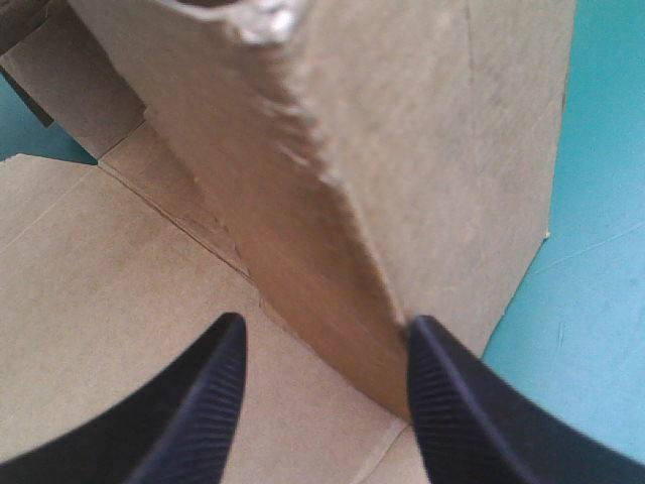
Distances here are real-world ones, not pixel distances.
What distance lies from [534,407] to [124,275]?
0.829ft

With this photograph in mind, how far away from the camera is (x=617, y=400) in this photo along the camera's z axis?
0.603 feet

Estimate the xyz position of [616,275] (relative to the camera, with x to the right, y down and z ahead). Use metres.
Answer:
(0.122, 0.024, 0.208)

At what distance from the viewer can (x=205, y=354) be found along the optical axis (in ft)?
0.314

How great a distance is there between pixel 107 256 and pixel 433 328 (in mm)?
242

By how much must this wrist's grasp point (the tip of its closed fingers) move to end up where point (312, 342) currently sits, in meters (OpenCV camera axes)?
(-0.005, 0.021, 0.090)

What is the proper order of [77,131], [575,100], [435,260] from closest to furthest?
1. [435,260]
2. [575,100]
3. [77,131]

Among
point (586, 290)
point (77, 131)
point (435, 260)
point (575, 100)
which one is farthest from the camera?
point (77, 131)

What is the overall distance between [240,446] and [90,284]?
0.451 ft

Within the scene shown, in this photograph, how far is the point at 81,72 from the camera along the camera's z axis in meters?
0.335

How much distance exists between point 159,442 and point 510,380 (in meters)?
0.165

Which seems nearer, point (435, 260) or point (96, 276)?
point (435, 260)

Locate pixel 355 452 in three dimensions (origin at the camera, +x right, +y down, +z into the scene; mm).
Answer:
(14, 93, 200)

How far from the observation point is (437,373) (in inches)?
3.84

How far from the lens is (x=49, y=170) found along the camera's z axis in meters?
0.365

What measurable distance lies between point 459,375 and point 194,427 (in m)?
0.047

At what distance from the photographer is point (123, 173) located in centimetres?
33.8

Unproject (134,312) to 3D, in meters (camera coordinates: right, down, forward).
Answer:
(-0.100, 0.050, 0.270)

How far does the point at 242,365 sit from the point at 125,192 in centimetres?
24.1

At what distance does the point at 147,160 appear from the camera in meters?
0.339

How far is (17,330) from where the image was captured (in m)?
0.287

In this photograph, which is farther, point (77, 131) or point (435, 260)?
point (77, 131)

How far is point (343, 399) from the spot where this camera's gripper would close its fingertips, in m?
0.101

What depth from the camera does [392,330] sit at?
12.5 cm

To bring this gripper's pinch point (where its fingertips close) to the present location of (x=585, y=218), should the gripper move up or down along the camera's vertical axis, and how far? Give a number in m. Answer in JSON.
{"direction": "up", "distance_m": 0.032}

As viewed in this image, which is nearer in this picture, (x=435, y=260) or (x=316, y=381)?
(x=435, y=260)

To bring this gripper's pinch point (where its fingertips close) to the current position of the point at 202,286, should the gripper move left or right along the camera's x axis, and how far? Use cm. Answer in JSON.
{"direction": "left", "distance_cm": 6.5}
